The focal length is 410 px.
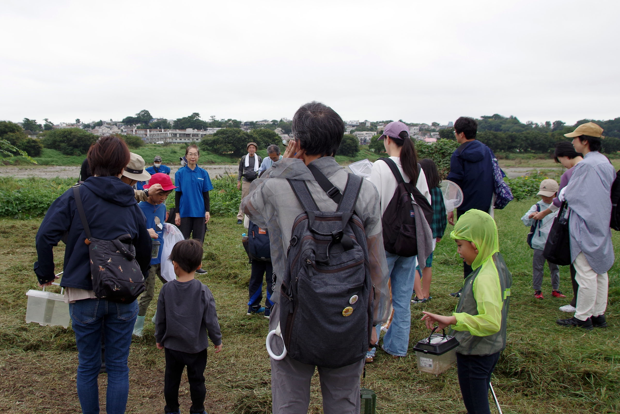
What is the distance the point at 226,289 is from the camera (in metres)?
5.58

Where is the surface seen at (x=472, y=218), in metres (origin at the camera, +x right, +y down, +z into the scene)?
(0.90, 0.06, 2.30)

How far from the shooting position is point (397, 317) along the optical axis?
11.9 feet

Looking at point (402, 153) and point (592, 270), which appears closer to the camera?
point (402, 153)

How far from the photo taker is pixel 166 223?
4.01m

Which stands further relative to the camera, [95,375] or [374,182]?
[374,182]

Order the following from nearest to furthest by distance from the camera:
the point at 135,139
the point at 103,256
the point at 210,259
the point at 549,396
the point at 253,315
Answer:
the point at 103,256 < the point at 549,396 < the point at 253,315 < the point at 210,259 < the point at 135,139

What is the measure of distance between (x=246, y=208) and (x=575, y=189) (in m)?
3.74

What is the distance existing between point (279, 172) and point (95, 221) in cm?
128

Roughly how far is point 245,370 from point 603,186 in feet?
12.5

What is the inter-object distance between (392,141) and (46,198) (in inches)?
430

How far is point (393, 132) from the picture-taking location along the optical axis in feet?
11.3

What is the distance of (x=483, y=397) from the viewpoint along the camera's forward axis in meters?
2.24

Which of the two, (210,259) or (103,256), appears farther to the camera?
(210,259)

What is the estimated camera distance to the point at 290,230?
1.73 metres

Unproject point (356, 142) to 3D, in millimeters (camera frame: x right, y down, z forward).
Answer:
(3552, -4937, 31750)

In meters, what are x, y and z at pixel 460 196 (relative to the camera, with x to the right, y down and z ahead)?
(1.76, -0.13, 4.85)

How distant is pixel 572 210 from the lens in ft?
13.9

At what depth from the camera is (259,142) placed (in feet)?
137

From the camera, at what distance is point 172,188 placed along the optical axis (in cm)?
398

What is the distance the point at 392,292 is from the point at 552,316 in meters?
2.24

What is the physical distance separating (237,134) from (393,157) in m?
44.2

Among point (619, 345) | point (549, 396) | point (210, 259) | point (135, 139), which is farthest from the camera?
point (135, 139)
